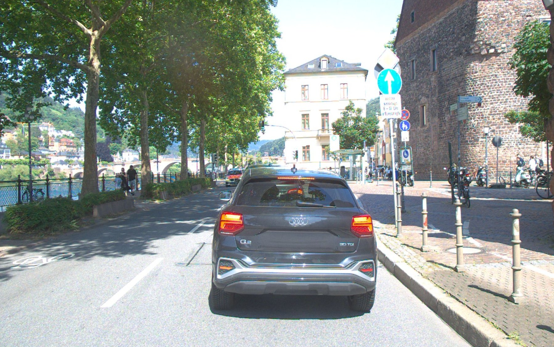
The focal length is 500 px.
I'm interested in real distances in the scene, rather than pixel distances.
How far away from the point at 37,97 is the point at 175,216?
381 inches

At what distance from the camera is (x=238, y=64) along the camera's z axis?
3263cm

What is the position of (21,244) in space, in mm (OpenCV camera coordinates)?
(-5700, 1504, 11174)

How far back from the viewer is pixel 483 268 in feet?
21.6

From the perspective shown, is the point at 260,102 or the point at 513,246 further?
the point at 260,102

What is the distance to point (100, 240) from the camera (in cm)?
1143

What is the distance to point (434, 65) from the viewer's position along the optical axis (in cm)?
4671

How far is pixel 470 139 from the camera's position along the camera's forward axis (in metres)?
40.2

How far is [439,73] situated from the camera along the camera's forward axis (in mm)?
44867

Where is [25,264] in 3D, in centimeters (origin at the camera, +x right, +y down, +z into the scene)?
(-443, 152, 882)

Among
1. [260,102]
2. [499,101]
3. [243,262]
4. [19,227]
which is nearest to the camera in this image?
[243,262]

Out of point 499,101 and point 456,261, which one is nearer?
point 456,261

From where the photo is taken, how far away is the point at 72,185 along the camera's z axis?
24910 millimetres

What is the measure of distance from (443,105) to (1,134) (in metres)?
35.4

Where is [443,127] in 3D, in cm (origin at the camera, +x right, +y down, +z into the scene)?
(1489, -387, 4450)

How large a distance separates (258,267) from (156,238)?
6.85 meters

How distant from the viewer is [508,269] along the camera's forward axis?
638 centimetres

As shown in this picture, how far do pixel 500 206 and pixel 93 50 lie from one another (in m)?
15.3

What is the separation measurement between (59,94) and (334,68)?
47.6 m

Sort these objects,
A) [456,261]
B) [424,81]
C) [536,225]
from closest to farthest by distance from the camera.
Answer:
[456,261]
[536,225]
[424,81]

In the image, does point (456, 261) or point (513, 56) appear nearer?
point (456, 261)

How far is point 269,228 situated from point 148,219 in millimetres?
12148

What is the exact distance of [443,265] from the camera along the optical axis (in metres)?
6.87
